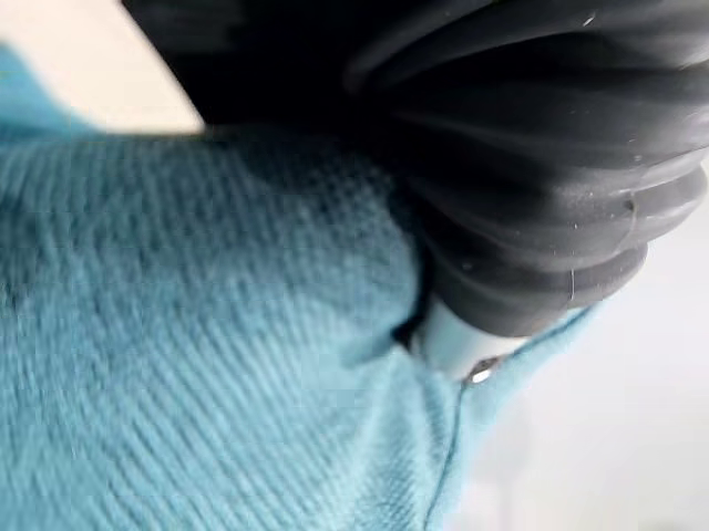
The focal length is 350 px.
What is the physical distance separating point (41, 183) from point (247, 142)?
36mm

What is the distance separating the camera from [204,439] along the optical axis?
0.204 ft

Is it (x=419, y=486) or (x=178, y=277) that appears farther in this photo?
(x=419, y=486)

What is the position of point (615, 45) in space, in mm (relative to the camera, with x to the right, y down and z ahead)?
(32, -30, 44)

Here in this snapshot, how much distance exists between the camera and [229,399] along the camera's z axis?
6.3 cm

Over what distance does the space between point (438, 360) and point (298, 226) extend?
0.149ft

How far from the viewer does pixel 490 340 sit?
0.071 m

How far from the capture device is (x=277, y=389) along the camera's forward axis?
0.067 m

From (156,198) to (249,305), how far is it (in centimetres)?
2.5

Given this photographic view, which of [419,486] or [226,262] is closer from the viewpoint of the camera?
[226,262]

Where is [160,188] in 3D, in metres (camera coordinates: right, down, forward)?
(-0.036, -0.017, 0.062)

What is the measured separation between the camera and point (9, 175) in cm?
6.0

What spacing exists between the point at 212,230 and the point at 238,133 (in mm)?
21

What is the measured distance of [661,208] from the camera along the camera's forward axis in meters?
0.058

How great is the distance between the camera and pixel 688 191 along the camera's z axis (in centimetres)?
5.9

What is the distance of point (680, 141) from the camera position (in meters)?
0.049
